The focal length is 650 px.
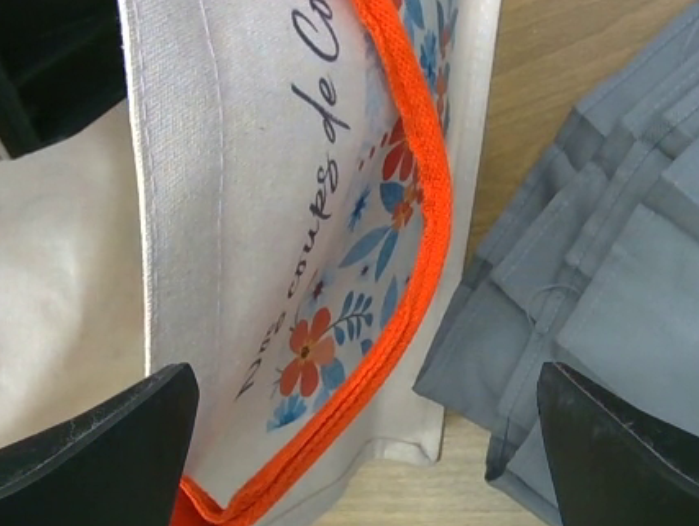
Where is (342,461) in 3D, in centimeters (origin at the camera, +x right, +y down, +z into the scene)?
(-0.3, 10.3, 33.2)

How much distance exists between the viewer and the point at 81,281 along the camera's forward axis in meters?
0.298

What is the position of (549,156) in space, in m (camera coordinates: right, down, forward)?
(0.105, -0.056, 0.334)

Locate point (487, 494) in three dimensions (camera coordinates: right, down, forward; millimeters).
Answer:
(80, 134, 363)

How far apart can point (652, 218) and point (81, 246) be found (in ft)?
0.836

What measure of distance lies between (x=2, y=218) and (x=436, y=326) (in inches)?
8.91

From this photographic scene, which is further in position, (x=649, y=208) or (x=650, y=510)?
(x=649, y=208)

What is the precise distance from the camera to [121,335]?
32.6 centimetres

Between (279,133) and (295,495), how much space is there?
180mm

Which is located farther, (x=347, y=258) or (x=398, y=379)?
(x=398, y=379)

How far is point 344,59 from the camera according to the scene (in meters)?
0.212

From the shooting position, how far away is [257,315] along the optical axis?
0.646 ft

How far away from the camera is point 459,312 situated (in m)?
0.358

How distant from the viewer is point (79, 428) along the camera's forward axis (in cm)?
10.5

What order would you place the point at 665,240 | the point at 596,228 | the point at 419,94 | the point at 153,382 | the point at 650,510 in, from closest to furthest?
the point at 650,510, the point at 153,382, the point at 419,94, the point at 665,240, the point at 596,228

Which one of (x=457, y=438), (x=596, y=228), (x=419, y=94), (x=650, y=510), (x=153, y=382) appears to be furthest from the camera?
(x=457, y=438)

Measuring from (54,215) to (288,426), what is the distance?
13.9 centimetres

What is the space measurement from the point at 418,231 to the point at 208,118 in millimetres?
184

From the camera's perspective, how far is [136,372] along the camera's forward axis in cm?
34.1

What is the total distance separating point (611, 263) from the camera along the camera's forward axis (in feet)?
0.945

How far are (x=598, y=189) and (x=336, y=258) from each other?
5.29 inches

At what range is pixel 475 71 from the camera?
14.38 inches

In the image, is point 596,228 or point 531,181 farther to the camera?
point 531,181
